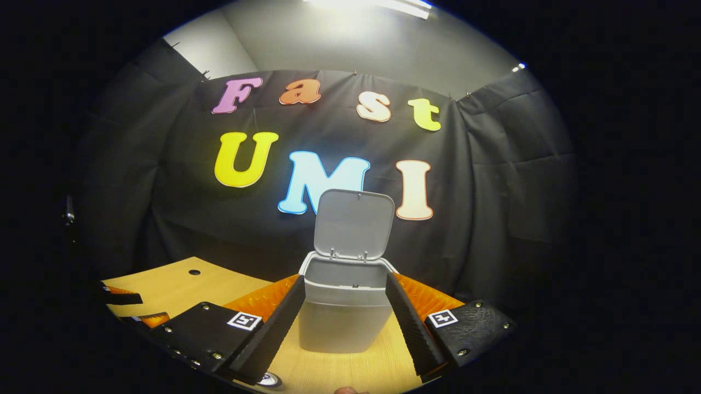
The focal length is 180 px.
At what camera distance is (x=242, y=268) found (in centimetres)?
60.4

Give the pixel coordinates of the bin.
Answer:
(342, 322)

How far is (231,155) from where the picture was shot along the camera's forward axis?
646 mm

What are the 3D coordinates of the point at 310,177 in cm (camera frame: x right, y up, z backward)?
(-14.9, 11.1, -68.5)

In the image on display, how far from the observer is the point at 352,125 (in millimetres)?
739

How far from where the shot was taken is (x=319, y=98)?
0.732m

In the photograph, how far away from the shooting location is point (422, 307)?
84mm

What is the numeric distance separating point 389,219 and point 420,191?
36.0 cm

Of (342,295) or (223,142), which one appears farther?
(223,142)

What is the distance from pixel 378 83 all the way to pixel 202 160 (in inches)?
41.98

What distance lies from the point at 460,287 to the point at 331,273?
730 millimetres

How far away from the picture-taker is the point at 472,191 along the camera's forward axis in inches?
28.89

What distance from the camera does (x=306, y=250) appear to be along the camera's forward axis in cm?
64.5

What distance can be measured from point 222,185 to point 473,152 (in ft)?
4.196

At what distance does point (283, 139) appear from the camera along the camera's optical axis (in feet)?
2.275

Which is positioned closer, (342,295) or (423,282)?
(342,295)

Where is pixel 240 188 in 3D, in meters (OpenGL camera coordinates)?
(-0.453, 0.062, -0.641)
